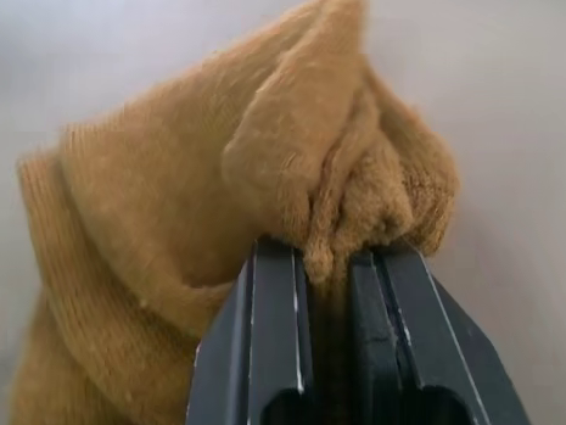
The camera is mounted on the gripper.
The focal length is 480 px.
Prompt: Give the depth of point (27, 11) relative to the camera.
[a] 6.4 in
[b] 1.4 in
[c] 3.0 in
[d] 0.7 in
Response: a

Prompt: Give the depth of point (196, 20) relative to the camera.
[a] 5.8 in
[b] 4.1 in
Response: a

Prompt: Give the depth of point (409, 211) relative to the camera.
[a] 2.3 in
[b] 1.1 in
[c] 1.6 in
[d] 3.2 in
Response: d

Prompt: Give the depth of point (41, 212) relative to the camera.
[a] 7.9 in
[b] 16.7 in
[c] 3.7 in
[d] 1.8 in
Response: c

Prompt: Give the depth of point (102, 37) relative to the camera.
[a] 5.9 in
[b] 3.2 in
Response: a

